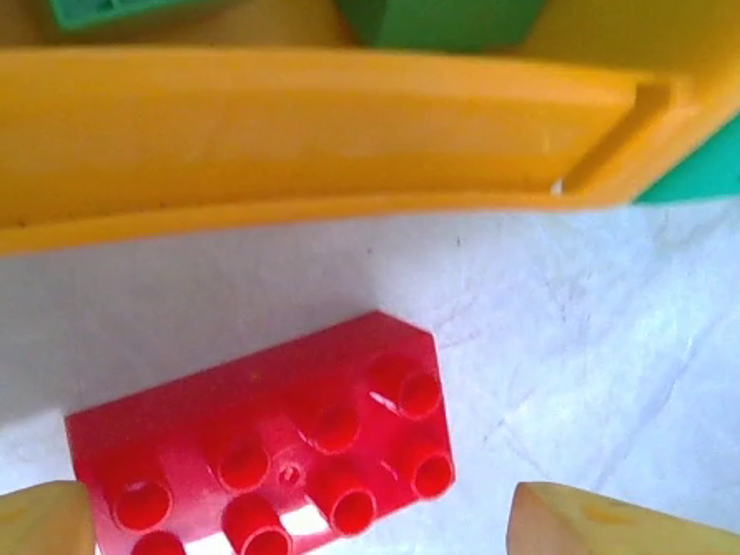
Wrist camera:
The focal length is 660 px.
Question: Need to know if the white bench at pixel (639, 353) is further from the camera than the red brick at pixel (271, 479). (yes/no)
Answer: yes

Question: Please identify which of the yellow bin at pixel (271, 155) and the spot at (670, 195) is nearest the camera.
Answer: the yellow bin at pixel (271, 155)

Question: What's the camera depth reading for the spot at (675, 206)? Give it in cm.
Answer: 17.2 cm

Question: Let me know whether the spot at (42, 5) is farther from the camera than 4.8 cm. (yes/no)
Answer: yes

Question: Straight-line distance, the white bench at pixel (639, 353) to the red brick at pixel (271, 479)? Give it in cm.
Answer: 10.9 cm

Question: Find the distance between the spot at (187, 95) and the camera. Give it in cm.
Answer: 6.4 cm

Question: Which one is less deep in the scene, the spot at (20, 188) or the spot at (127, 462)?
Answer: the spot at (20, 188)

